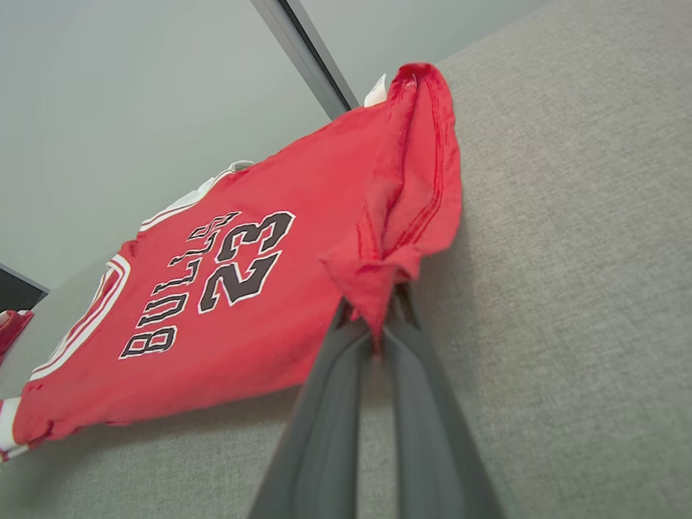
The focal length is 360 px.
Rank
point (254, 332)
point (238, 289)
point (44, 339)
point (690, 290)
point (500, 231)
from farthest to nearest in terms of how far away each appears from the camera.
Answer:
point (44, 339)
point (238, 289)
point (254, 332)
point (500, 231)
point (690, 290)

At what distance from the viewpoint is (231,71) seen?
62.9 cm

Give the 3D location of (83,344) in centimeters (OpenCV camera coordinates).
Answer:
(-24.0, 7.8, 34.0)

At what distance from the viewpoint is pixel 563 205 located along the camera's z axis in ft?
0.537

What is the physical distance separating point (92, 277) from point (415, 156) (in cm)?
49.7

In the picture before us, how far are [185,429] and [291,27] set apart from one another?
2.004ft

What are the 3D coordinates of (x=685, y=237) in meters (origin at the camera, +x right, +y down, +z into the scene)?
(0.137, -0.009, 0.126)

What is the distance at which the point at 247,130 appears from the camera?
0.707 metres

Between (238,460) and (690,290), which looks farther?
(238,460)

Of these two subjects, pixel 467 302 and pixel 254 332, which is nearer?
pixel 467 302

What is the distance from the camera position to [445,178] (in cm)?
20.7

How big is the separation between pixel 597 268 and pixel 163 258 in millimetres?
371

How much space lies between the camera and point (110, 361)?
0.284 metres

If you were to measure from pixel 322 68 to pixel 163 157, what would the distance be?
1.235 feet

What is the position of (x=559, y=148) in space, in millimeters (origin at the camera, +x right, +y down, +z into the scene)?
(119, -63, 185)

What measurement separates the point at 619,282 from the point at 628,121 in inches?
3.96

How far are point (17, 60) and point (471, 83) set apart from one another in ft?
2.529

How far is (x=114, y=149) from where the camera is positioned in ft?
2.433

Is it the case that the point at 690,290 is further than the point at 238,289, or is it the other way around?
the point at 238,289

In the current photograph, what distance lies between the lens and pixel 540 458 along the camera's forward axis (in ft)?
0.383

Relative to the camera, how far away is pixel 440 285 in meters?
0.174

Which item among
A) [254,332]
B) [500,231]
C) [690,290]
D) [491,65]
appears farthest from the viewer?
[491,65]

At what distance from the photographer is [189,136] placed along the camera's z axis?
2.358 feet
